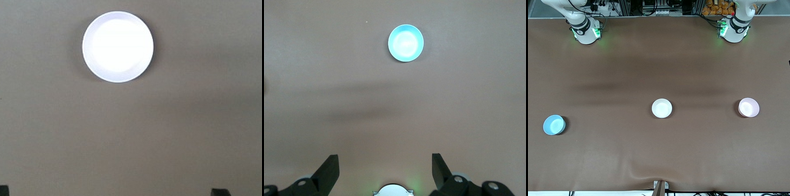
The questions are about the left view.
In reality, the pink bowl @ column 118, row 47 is 12.2 centimetres wide.
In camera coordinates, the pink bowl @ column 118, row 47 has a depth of 60.4 centimetres.
